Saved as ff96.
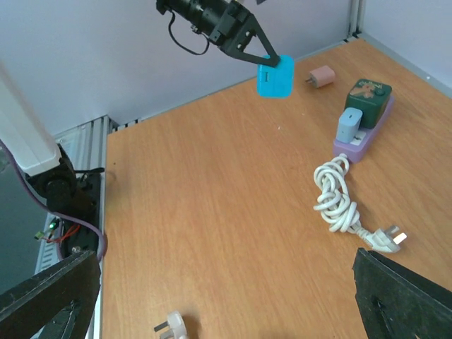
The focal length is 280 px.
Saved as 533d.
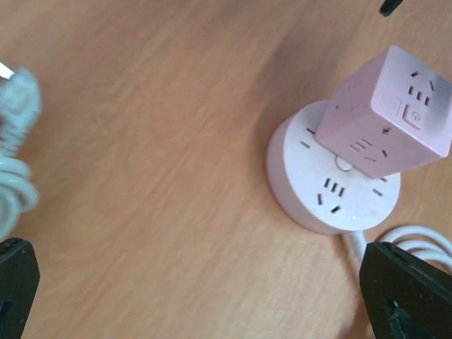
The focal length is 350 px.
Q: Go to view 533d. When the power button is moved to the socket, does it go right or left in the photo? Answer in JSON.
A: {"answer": "left"}
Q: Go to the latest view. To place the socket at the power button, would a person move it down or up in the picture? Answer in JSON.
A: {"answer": "up"}
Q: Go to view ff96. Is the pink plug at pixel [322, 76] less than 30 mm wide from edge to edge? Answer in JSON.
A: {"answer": false}
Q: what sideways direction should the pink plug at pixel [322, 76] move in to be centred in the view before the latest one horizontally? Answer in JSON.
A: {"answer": "left"}
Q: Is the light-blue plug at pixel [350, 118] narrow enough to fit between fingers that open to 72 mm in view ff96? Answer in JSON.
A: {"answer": true}
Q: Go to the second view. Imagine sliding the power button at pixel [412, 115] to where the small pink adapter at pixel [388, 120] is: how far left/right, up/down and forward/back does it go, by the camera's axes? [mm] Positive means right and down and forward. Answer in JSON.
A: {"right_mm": -17, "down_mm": 3, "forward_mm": -4}
